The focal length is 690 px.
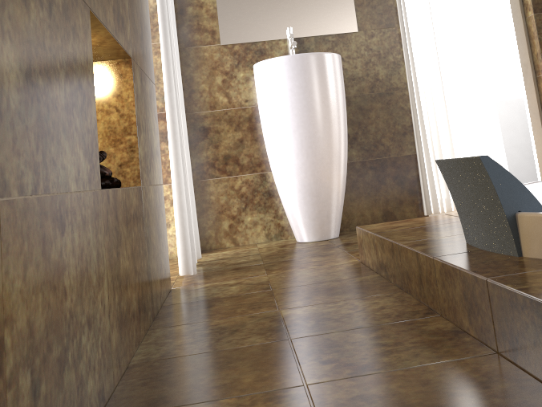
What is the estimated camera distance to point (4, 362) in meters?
0.79

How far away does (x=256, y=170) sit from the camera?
3.76 m

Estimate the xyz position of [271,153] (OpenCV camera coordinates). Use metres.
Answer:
(0.00, -0.24, 3.46)

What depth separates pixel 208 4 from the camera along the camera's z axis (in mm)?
3712

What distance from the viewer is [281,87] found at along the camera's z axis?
334 centimetres

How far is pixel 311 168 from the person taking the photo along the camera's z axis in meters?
3.36

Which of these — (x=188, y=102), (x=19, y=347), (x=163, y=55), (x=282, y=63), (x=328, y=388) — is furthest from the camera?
(x=188, y=102)

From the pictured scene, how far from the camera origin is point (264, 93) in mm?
3407

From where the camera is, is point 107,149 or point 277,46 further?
point 277,46

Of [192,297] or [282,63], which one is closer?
[192,297]

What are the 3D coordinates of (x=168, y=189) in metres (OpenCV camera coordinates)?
(-0.50, -0.07, 3.54)

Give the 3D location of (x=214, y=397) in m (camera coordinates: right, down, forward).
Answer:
(-0.09, 0.31, 1.25)

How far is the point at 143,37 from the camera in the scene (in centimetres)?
225

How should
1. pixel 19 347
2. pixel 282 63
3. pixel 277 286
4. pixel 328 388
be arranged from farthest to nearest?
pixel 282 63, pixel 277 286, pixel 328 388, pixel 19 347

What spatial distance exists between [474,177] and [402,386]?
1.70 feet

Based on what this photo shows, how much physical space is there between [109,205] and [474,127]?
276 cm

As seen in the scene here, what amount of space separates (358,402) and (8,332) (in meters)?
0.54

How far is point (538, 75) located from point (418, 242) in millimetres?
2491

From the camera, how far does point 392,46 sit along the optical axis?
12.4 feet

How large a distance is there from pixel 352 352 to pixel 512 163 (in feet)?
18.1

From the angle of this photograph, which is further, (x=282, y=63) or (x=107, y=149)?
(x=282, y=63)

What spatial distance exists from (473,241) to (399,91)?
2.25 m

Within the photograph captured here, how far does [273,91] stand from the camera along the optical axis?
3.37 m
